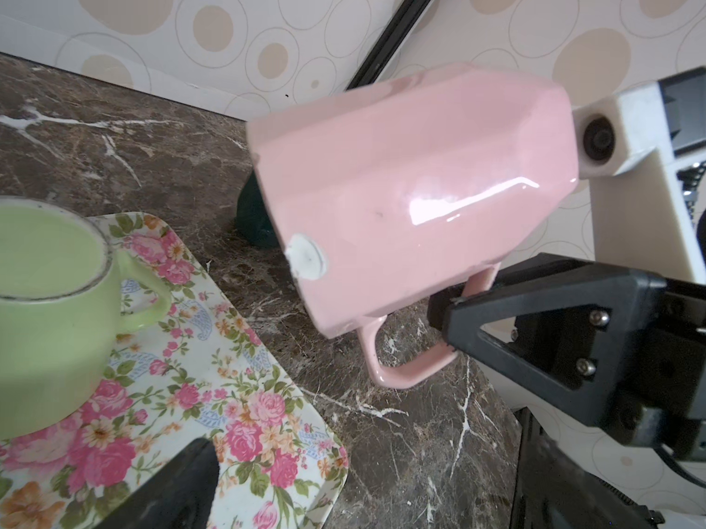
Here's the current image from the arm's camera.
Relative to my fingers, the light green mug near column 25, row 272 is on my left.
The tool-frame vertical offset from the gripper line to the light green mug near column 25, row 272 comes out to 0.032m up.
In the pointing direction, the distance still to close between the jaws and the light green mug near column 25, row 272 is 0.054m.
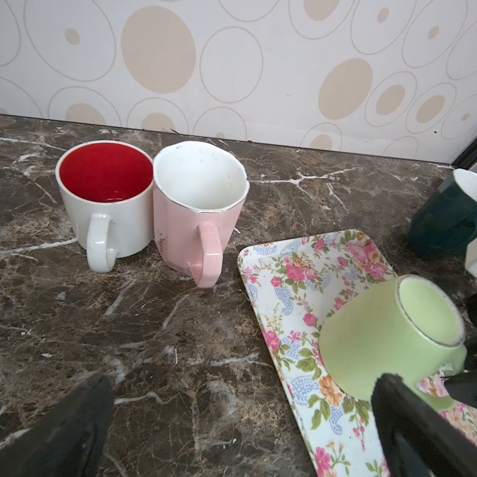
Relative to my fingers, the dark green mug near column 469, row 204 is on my right.
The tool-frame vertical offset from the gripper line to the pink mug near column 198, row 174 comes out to 0.020m up.
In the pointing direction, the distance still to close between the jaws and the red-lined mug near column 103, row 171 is 0.218m.
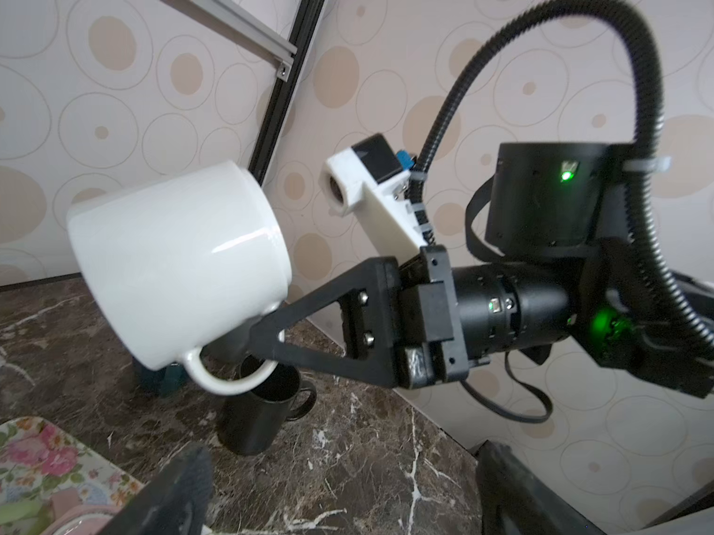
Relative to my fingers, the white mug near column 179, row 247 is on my left.
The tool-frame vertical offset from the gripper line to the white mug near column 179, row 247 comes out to 0.036m up.
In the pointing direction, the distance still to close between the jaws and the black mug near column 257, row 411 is 0.195m.
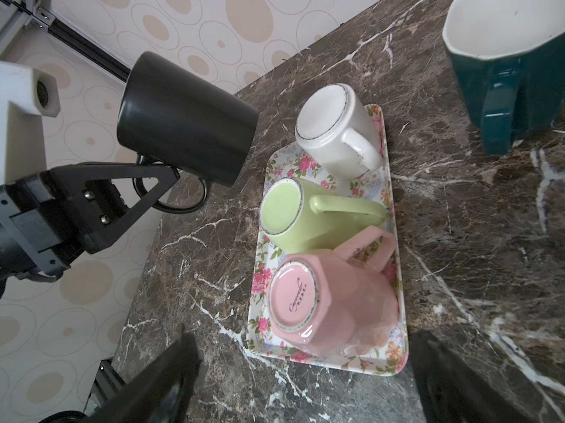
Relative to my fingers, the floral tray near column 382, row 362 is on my right.
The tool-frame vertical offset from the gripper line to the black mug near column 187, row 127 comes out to 0.059m up.
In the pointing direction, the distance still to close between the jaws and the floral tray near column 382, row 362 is 0.076m.
